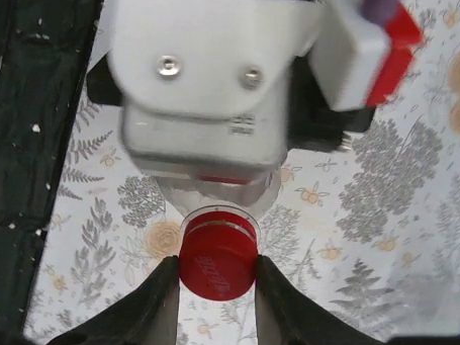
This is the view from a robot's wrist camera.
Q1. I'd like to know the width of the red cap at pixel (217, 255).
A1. I'd put it at 26 mm.

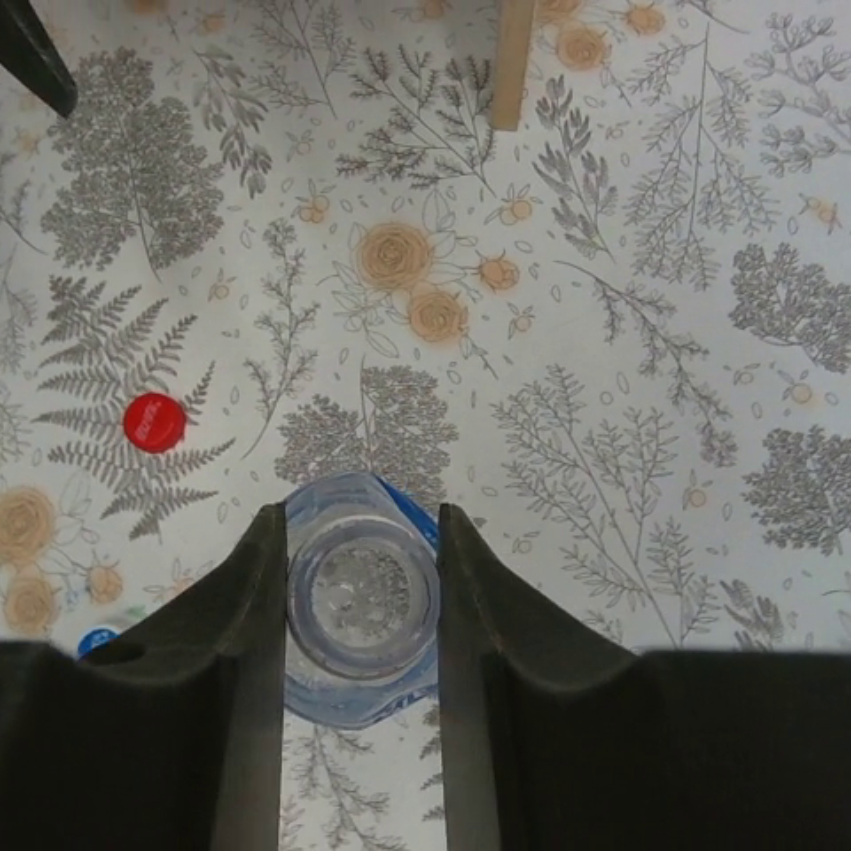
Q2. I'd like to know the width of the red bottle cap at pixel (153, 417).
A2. I'd put it at 30 mm.

